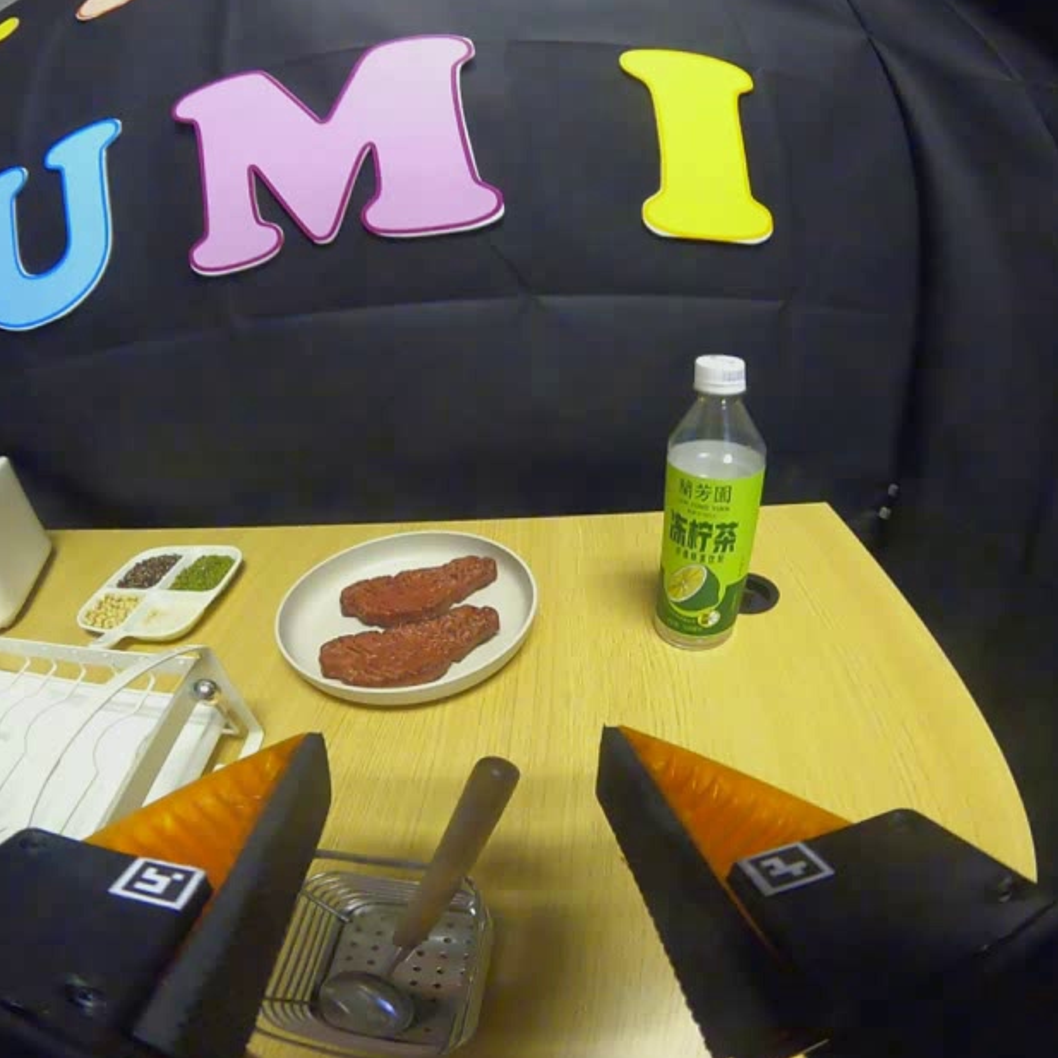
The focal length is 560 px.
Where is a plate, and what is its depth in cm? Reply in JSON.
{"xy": [309, 619], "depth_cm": 41.5}
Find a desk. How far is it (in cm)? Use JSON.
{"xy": [810, 698], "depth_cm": 28.1}
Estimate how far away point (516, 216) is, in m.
0.492
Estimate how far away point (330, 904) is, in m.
0.184
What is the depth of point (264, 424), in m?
0.608
